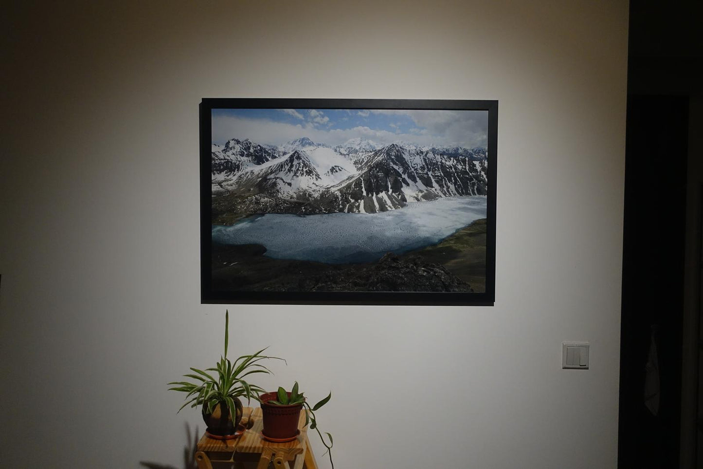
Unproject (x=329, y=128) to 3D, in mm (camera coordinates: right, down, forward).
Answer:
(-84, -407, 1727)

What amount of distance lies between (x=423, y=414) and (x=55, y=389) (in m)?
1.45

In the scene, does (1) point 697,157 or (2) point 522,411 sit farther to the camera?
(1) point 697,157

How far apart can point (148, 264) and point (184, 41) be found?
0.87 metres

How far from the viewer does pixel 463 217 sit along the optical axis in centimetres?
172

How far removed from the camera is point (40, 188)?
1.77m

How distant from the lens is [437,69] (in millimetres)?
1723

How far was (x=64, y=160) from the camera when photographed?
5.80 feet

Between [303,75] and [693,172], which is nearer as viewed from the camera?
[303,75]

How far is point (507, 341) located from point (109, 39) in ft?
6.36

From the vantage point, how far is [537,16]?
1.72 meters

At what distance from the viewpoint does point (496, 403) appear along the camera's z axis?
175 centimetres

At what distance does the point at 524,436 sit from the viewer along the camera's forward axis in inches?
68.8

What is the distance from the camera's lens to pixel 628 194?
2.47 meters

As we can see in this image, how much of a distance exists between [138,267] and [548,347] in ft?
5.34

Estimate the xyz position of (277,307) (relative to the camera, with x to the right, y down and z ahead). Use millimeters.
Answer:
(-287, 282, 1749)

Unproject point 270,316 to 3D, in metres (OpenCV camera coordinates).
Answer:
(-0.32, 0.32, 1.75)

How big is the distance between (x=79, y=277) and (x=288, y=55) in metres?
1.20

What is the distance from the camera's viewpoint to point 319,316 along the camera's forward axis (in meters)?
1.75

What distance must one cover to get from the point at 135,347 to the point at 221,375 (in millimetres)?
463
